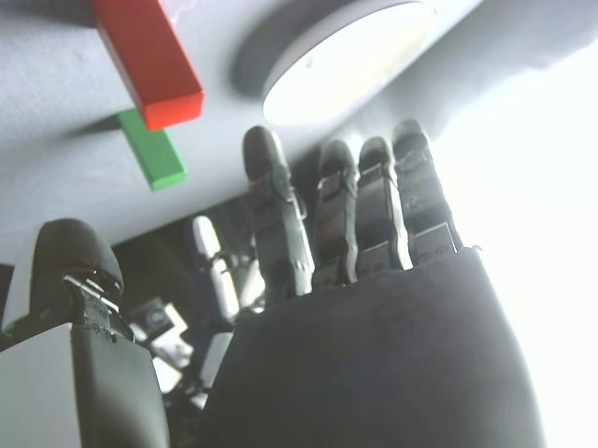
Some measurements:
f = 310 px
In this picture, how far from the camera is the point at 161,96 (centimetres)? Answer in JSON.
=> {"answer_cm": 13.3}
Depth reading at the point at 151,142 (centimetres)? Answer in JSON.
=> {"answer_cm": 22.9}
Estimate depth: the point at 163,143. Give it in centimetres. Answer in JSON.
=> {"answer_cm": 23.3}
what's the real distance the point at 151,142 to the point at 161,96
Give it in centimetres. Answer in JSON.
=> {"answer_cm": 11.2}
